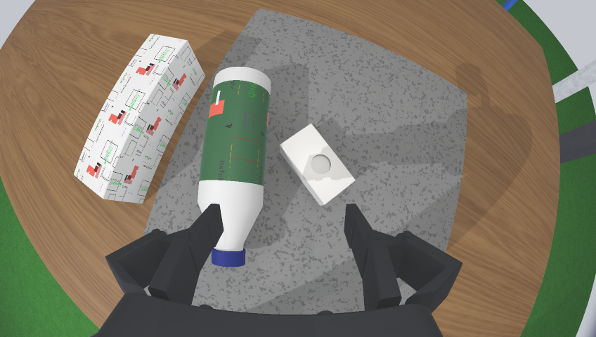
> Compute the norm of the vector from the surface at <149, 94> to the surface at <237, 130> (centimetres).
9.1 cm
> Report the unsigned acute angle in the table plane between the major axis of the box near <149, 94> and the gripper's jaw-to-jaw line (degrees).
68 deg
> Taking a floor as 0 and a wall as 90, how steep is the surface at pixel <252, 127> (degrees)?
40 deg
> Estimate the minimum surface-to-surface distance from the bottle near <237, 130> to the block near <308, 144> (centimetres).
1.2 cm
